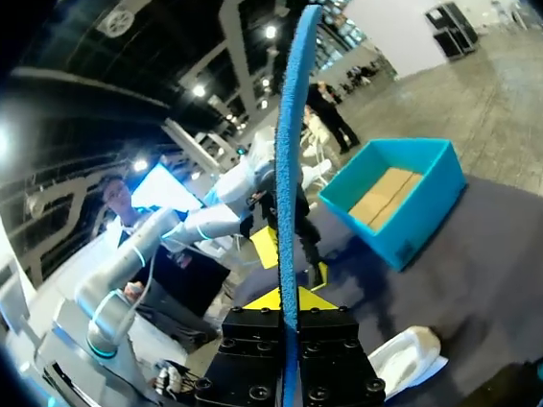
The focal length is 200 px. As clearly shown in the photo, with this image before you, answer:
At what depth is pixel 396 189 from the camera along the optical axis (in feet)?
1.859

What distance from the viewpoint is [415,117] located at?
2287 millimetres

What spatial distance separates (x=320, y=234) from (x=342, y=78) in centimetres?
736.7

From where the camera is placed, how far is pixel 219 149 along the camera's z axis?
6.891 metres

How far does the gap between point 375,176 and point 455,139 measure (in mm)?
1729

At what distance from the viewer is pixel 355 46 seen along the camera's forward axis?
4.811 m

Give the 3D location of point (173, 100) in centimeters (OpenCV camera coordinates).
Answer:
(-322.5, -331.5, 534.3)

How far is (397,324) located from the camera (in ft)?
0.932

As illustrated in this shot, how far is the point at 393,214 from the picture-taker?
332mm

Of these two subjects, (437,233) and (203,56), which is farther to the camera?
(203,56)

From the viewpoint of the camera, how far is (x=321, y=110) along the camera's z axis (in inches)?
121.41

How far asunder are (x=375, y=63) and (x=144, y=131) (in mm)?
7821

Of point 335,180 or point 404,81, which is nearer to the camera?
point 335,180

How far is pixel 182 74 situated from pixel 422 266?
677.7 cm

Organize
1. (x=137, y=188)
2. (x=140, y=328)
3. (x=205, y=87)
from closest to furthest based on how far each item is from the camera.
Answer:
(x=137, y=188) < (x=140, y=328) < (x=205, y=87)

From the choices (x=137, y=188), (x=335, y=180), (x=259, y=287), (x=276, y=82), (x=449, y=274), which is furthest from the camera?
(x=276, y=82)

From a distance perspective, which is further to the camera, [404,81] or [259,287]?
[404,81]

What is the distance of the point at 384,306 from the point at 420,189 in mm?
260

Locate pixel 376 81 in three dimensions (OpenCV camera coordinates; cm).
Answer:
(349.9, -434.9, 539.0)

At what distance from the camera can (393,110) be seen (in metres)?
3.138

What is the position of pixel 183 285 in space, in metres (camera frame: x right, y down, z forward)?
(-0.455, 0.405, 0.897)

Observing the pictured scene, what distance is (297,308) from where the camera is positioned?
0.083 m

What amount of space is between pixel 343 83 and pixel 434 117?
17.225 feet
